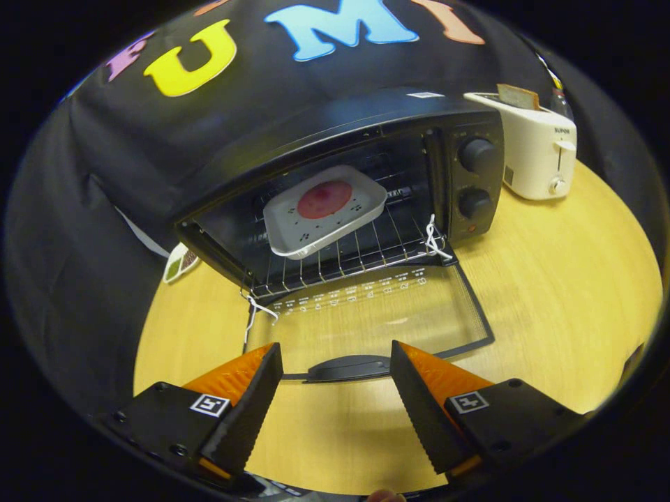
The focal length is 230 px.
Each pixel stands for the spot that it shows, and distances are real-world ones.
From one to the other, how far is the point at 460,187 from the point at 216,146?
617mm

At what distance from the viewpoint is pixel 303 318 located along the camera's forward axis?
25.1cm

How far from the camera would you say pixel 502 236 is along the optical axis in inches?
9.53

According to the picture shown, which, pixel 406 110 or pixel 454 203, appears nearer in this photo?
pixel 406 110

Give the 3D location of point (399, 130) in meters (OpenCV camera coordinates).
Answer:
(0.044, -0.096, 0.129)

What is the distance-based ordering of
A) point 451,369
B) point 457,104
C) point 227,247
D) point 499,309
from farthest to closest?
point 227,247 > point 499,309 > point 457,104 > point 451,369

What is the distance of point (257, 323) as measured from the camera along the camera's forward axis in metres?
0.27

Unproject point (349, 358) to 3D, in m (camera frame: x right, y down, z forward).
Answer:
(0.013, 0.120, 0.195)

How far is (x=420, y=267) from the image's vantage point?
0.26 m

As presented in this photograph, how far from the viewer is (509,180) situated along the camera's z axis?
0.828 feet

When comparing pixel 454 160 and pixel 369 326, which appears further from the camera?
pixel 369 326

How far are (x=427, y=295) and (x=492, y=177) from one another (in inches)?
6.22

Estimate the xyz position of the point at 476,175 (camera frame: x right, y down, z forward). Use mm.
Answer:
(126, -78, 161)

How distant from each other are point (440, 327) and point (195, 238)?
27.1 centimetres

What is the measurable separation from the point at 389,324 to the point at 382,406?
0.324ft

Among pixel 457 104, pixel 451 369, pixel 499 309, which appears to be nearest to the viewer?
pixel 451 369

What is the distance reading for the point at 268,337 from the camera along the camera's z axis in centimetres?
24.5

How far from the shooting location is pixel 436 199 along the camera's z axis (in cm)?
19.5

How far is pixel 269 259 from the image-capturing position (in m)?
0.30

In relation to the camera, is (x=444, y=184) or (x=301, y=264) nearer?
(x=444, y=184)

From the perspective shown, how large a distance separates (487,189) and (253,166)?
21.3cm

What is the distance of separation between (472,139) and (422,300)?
0.618ft

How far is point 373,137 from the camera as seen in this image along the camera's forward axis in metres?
0.13
